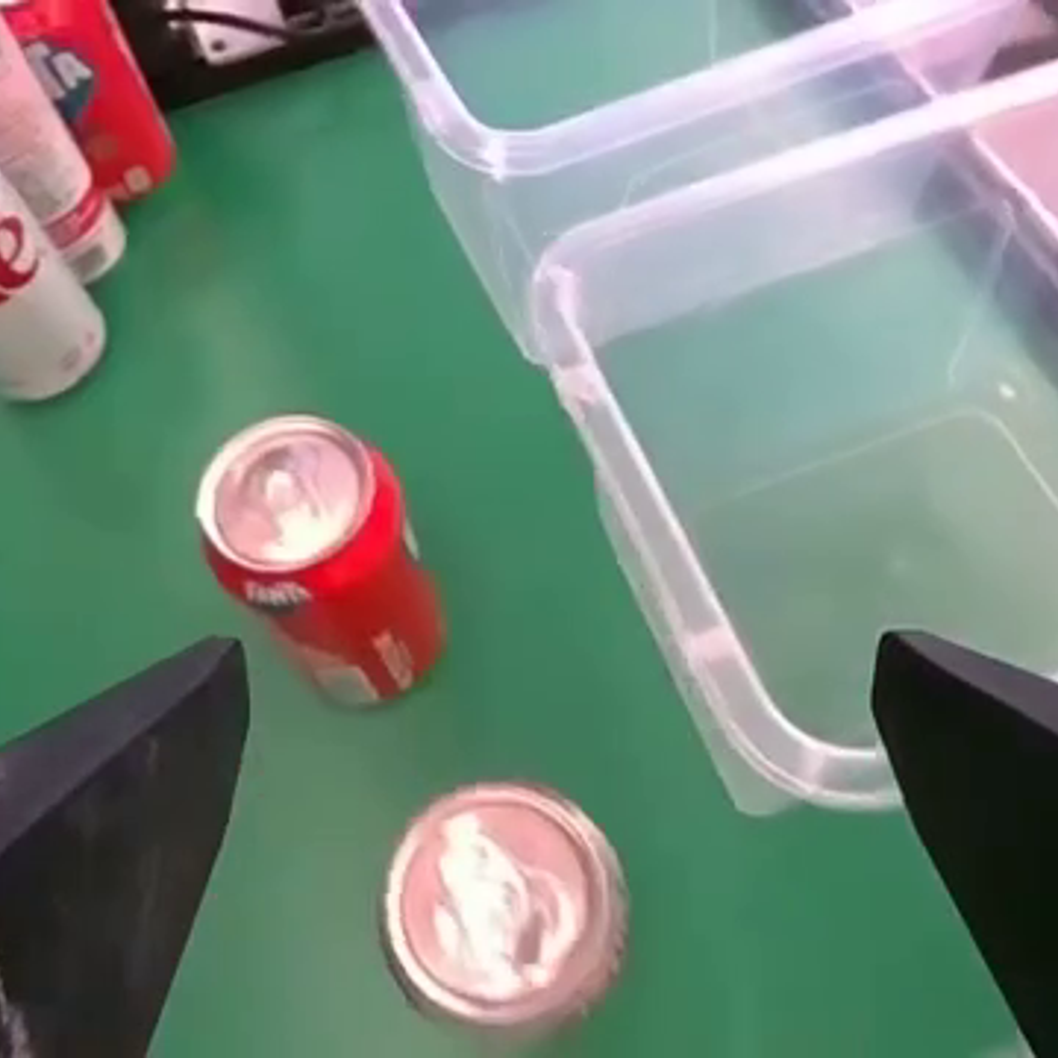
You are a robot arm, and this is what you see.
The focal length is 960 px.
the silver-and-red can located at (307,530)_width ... 2.3 inches.
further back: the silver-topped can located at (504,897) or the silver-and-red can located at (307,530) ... The silver-and-red can.
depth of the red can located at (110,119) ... 19.1 inches.
